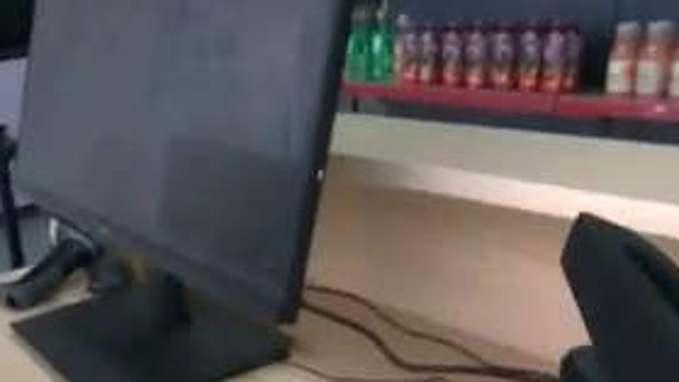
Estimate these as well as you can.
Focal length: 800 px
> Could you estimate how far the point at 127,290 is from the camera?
0.813 m
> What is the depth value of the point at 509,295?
0.672 m
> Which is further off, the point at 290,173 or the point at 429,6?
the point at 429,6
